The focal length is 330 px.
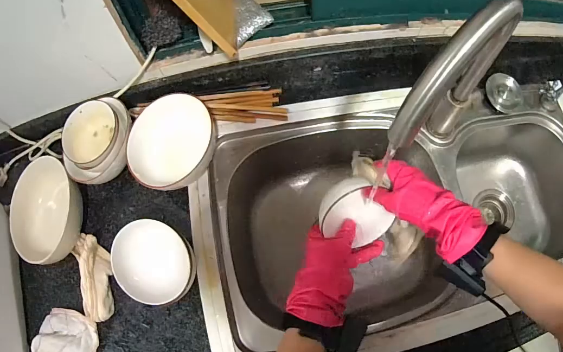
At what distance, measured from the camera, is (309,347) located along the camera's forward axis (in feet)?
1.11

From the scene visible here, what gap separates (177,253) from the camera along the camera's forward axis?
412 millimetres

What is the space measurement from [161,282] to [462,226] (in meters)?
0.37

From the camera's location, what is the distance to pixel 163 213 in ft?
1.74

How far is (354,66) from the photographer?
54.3 cm

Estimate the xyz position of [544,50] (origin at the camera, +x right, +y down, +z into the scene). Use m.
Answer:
(0.543, -0.271, 0.505)

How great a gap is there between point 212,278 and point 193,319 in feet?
0.24

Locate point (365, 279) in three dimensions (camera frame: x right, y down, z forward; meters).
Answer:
(0.156, 0.205, 0.618)

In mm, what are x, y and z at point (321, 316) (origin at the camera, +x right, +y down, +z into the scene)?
(39, 164, 363)

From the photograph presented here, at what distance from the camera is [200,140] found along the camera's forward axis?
18.59 inches

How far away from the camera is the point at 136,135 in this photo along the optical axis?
499 millimetres

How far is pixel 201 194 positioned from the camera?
1.730 ft

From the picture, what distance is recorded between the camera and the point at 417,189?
0.39m

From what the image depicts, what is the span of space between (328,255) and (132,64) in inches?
17.76

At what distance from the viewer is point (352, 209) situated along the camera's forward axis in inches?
19.75
